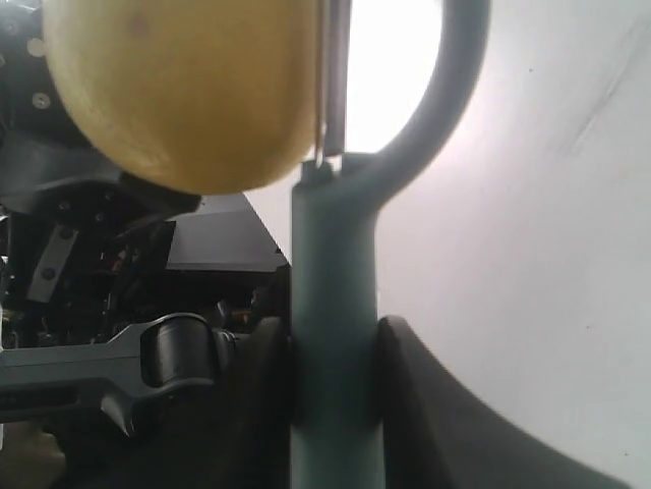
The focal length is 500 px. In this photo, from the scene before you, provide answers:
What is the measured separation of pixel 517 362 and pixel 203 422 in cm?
26.3

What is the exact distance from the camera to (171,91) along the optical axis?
98 mm

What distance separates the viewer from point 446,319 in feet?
1.174

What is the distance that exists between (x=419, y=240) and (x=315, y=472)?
309 millimetres

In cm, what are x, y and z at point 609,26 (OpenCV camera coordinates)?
(15.7, -10.8, 27.8)

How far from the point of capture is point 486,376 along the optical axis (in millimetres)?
317

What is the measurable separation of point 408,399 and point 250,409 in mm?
25

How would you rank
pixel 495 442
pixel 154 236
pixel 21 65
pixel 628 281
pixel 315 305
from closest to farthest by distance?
1. pixel 495 442
2. pixel 315 305
3. pixel 21 65
4. pixel 628 281
5. pixel 154 236

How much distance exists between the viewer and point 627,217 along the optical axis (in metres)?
0.252

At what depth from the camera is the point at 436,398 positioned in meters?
0.080

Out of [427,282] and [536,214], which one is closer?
[536,214]

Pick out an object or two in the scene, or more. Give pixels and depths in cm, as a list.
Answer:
- peeler [336,305]: 10.2 cm
- lemon [184,92]: 9.9 cm

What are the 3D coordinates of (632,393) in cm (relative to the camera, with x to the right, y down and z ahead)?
(14.4, 8.0, 23.6)

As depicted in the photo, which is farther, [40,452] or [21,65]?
[40,452]

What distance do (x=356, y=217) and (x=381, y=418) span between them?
1.70 inches

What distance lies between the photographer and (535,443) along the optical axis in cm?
6.8

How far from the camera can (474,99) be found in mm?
369

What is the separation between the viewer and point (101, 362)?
41.5 centimetres
